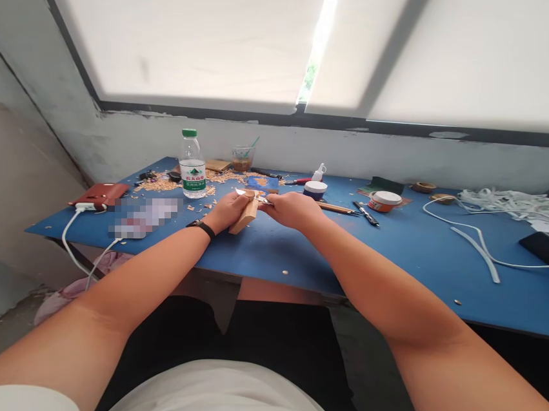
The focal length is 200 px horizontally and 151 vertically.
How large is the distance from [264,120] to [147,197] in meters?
0.527

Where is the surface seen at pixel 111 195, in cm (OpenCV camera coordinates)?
(-42.6, -3.5, 46.6)

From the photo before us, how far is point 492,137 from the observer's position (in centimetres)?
76.6

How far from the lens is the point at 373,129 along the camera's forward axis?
0.746 meters

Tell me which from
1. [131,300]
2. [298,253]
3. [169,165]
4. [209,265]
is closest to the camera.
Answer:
[131,300]

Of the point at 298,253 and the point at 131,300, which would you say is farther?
the point at 298,253

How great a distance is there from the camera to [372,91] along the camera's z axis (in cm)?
67.6

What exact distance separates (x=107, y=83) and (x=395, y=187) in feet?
3.735

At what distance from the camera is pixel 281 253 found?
0.400 m

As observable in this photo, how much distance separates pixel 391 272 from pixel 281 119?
683 mm

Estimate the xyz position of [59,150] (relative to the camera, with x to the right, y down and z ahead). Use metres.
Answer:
(-1.146, -0.396, 0.924)

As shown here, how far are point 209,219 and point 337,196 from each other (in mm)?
448

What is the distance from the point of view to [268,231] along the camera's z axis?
45.8cm

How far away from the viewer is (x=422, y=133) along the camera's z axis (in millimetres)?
757

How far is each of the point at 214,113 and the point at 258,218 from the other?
568 millimetres

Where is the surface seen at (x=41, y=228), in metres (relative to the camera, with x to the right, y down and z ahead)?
(-0.521, 0.069, 0.369)

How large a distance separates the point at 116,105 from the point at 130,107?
0.213 feet

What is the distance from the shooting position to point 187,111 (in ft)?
2.410

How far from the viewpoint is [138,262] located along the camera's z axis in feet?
0.857

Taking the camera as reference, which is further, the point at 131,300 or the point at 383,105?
the point at 383,105

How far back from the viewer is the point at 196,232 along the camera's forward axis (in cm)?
34.0

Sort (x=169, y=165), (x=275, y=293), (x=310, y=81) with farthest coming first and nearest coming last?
1. (x=169, y=165)
2. (x=310, y=81)
3. (x=275, y=293)

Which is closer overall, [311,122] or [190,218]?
[190,218]
